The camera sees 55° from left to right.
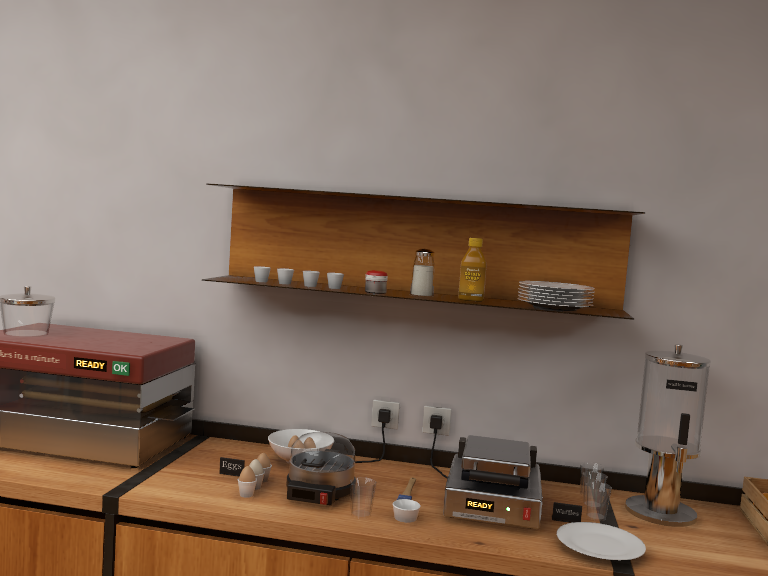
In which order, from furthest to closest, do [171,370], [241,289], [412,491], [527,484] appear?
[241,289], [171,370], [412,491], [527,484]

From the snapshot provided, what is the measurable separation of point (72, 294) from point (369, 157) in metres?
1.097

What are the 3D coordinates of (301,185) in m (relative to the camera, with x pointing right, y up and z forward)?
(-0.255, 0.317, 2.261)

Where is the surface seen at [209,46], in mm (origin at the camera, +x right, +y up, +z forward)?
(-544, 753, 2281)

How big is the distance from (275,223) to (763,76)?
1447mm

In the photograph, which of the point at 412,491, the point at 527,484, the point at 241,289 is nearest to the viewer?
the point at 527,484

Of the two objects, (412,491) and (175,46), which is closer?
(412,491)

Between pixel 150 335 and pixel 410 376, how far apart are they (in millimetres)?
836

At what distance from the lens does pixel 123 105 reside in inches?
92.43

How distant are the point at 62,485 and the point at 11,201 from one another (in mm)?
1064

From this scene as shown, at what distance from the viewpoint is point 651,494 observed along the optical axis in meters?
1.962

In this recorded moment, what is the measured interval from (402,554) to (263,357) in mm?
853

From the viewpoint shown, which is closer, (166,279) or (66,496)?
(66,496)

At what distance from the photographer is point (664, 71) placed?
2.046m

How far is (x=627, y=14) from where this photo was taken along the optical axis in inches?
80.81

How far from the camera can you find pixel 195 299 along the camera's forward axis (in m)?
2.354

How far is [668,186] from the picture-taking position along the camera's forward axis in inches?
81.41

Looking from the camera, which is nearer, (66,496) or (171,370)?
(66,496)

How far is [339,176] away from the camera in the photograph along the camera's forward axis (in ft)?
7.341

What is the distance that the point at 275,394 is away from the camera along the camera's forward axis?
2.329 meters

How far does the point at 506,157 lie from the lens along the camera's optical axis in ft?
7.030

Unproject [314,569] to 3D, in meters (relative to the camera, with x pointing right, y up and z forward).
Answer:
(-0.166, -0.674, 1.752)

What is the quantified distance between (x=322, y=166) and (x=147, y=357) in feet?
2.509
